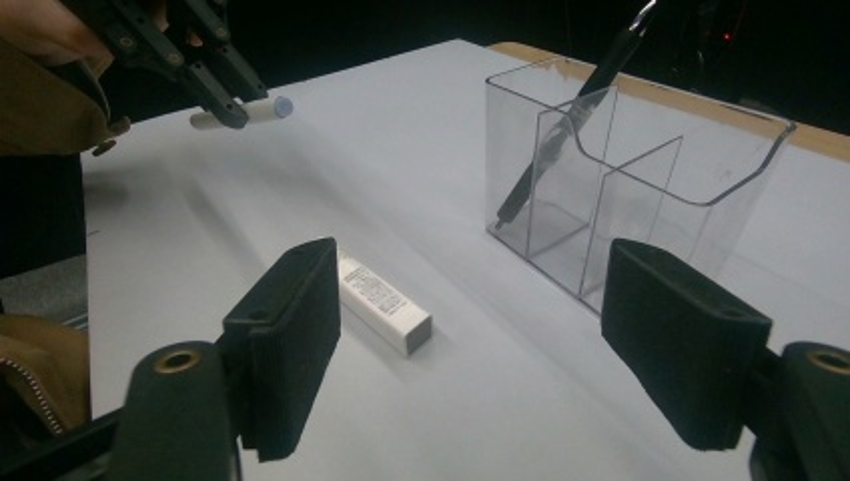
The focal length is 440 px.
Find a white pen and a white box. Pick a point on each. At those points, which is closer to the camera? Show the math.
White pen: at (255, 111), depth ≈ 25.7 cm
White box: at (387, 305), depth ≈ 21.9 cm
Depths: 21.9 < 25.7
Answer: white box
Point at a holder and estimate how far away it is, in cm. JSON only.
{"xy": [642, 189], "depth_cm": 17.5}
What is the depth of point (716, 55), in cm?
183.0
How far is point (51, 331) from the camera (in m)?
0.30
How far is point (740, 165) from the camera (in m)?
0.20
